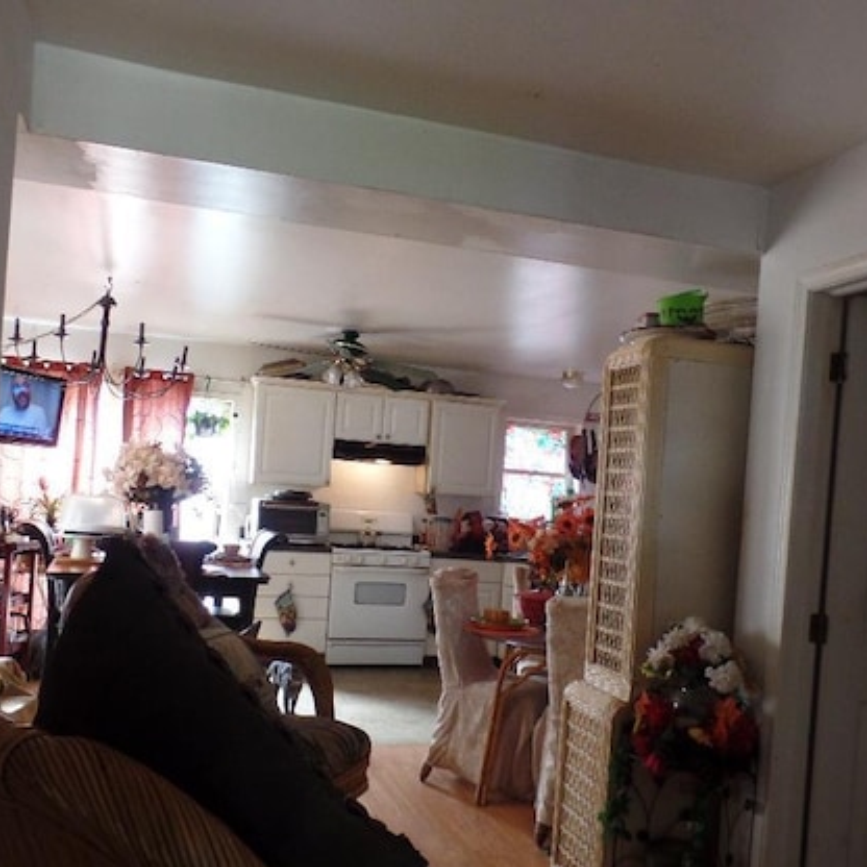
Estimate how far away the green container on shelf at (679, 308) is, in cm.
294.9
